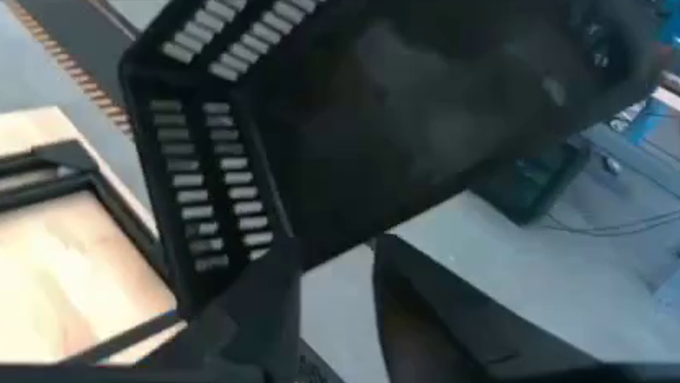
### What's the z-distance of the surface at (98, 244) from the camera? Give it in mm.
Its depth is about 580 mm.

### Now find how far the surface at (492, 283) is from the surface at (304, 287). Give it in mm.
Somewhere around 909 mm.

### Let me check the distance from the surface at (286, 300) to the surface at (679, 295). Give it in mm.
Looks like 3268 mm.

